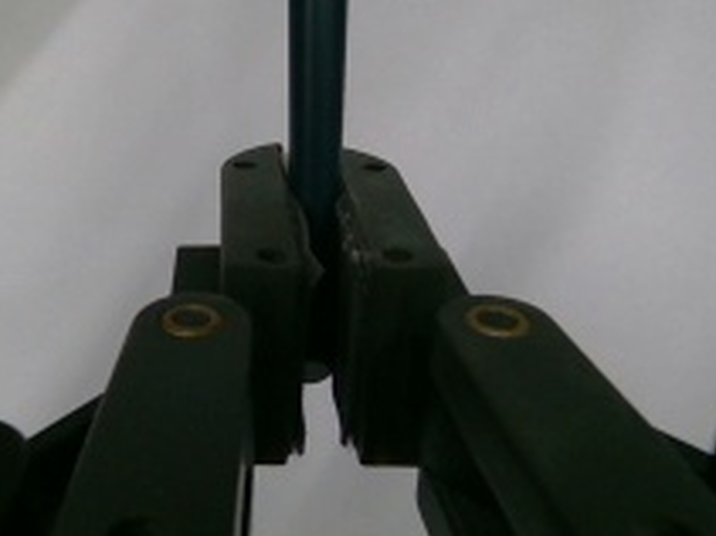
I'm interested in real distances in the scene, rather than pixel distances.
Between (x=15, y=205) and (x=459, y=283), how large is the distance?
4.57 inches

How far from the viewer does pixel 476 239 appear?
0.158 metres

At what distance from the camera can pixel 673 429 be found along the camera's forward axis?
0.489 ft

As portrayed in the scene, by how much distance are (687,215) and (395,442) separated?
0.099 metres

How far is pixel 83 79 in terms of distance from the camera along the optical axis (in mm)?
167

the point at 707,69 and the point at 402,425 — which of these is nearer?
the point at 402,425

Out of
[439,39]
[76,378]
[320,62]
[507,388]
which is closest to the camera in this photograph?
[507,388]

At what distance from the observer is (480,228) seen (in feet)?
0.520

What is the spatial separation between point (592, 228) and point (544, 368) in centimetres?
9.4

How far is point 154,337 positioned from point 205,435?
0.050 feet

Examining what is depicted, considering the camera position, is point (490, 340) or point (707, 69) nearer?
point (490, 340)

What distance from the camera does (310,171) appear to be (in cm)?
10.0

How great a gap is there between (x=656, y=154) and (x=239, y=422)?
0.130m

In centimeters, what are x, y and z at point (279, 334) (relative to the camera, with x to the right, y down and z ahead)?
(-0.9, 0.7, 8.4)

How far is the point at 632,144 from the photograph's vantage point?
6.45 inches

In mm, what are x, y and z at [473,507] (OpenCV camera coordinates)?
(11, 24, 78)

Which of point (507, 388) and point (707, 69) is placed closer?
point (507, 388)

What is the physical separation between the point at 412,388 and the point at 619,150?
0.099 metres

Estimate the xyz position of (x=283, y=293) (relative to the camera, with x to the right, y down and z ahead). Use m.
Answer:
(-0.009, 0.003, 0.083)

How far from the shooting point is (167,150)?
163mm

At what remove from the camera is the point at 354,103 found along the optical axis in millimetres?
166

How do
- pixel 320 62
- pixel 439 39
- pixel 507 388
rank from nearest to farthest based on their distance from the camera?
1. pixel 507 388
2. pixel 320 62
3. pixel 439 39

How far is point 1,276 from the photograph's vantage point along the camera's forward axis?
15.5 centimetres
